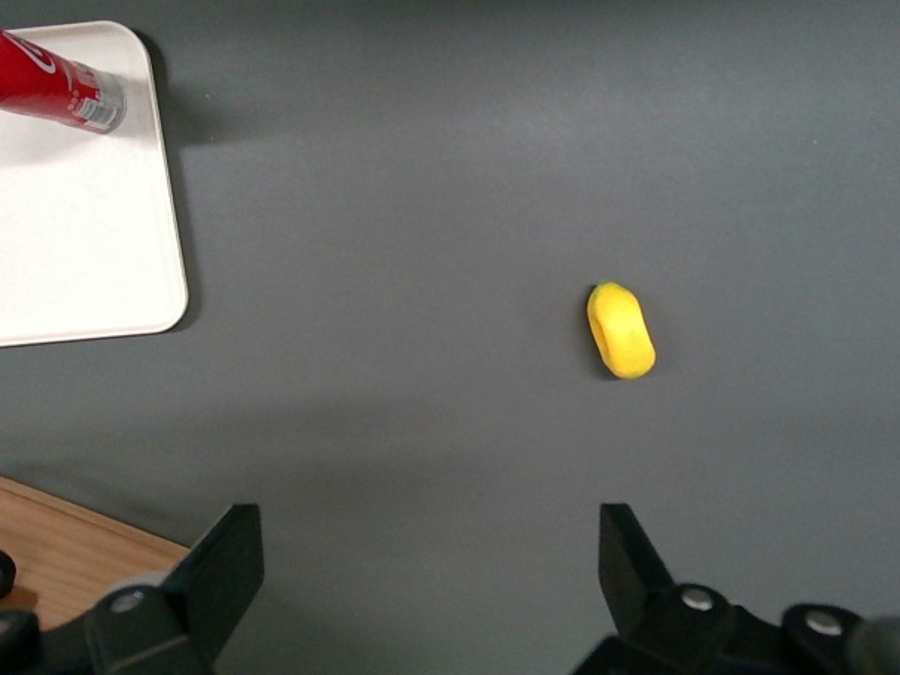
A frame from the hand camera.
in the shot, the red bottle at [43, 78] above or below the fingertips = Above
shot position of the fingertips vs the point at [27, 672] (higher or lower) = Higher
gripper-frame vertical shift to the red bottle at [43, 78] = 19cm up
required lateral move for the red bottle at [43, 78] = Left
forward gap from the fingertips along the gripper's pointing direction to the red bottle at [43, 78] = 26cm
